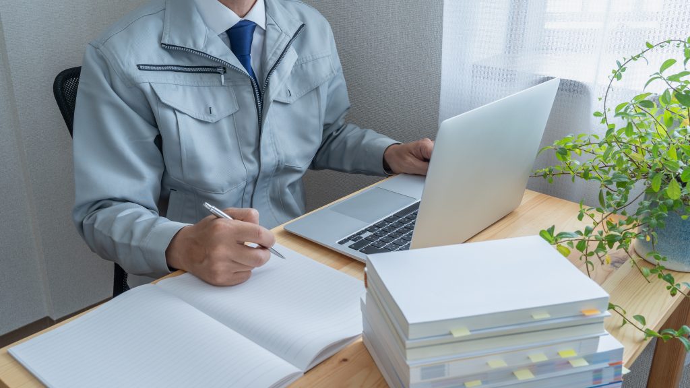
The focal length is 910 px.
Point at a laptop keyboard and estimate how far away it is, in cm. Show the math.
Location: (385, 233)
Opposite edges: (340, 244), (416, 219)
Apparent size = √((416 − 340)² + (244 − 219)²) = 80 px
Actual size ≈ 9.8 cm
Distance = focal length × actual size / apparent size = 910 × 9.8 / 80 = 111.5 cm
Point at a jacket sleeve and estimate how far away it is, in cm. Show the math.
Location: (118, 171)
Opposite edges: (95, 47), (137, 273)
Apparent size = √((137 − 95)² + (273 − 47)²) = 230 px
Actual size ≈ 29.5 cm
Distance = focal length × actual size / apparent size = 910 × 29.5 / 230 = 116.7 cm
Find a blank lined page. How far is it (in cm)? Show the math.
Location: (149, 349)
Opposite edges: (11, 349), (300, 373)
Apparent size = √((300 − 11)² + (373 − 349)²) = 290 px
Actual size ≈ 28.5 cm
Distance = focal length × actual size / apparent size = 910 × 28.5 / 290 = 89.4 cm
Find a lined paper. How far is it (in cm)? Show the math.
Location: (284, 306)
Opposite edges: (157, 283), (360, 316)
Apparent size = √((360 − 157)² + (316 − 283)²) = 206 px
Actual size ≈ 21.6 cm
Distance = focal length × actual size / apparent size = 910 × 21.6 / 206 = 95.4 cm
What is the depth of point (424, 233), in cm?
97.1
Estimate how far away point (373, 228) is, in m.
1.137
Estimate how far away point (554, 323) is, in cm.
79.0
